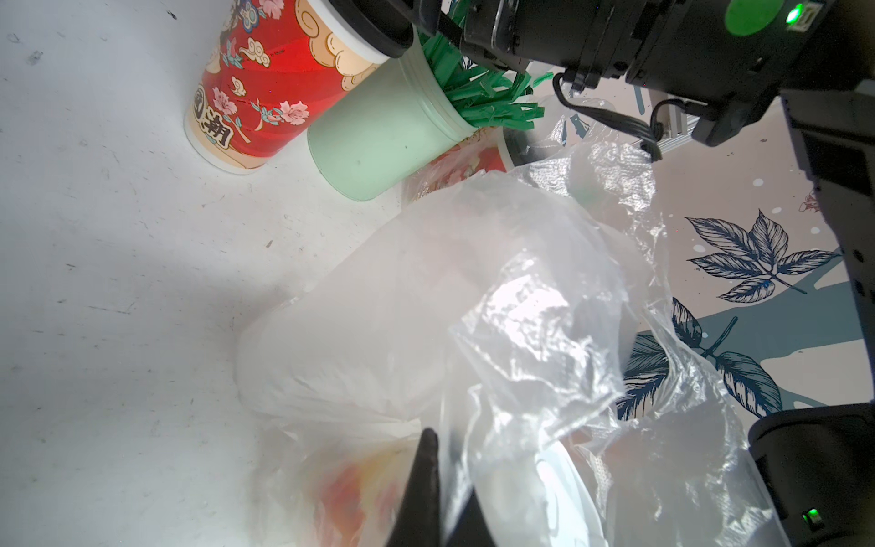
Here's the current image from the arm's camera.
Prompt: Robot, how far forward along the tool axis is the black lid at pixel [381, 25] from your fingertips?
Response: 0.130 metres

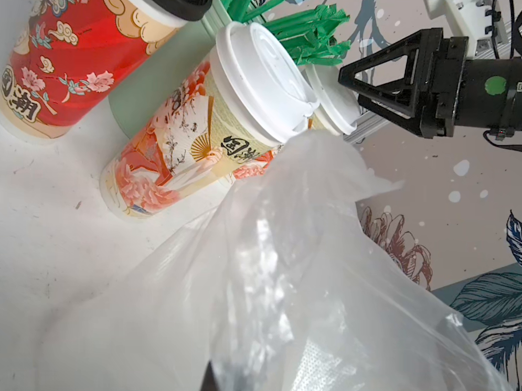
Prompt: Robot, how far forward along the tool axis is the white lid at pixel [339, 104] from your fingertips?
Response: 0.300 metres

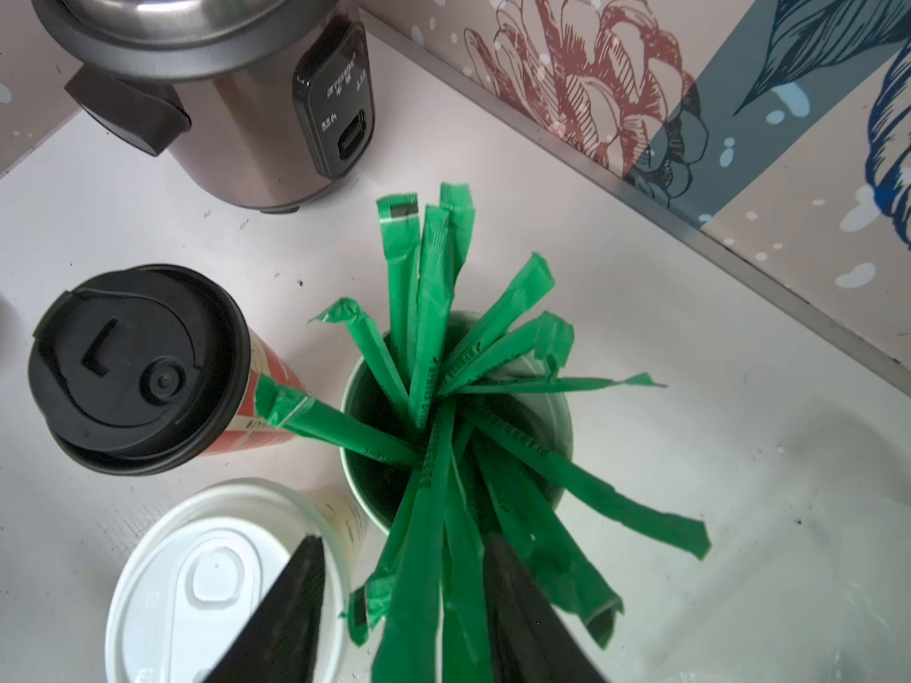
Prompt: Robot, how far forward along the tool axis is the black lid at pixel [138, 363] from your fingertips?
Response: 0.072 metres

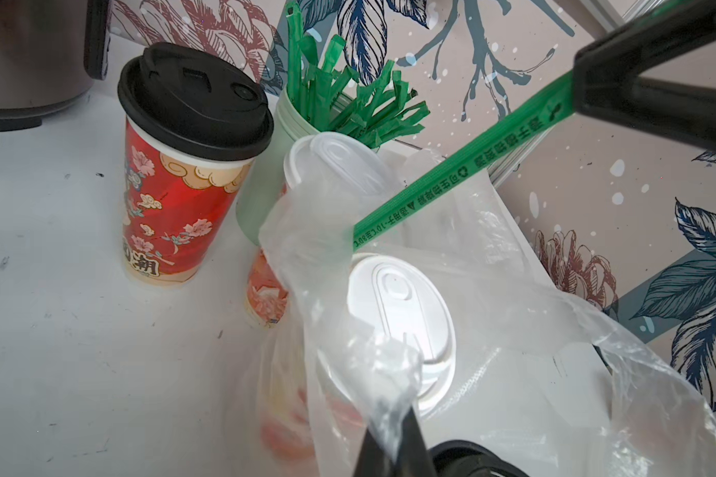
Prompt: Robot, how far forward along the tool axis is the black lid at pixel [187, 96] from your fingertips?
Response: 0.144 metres

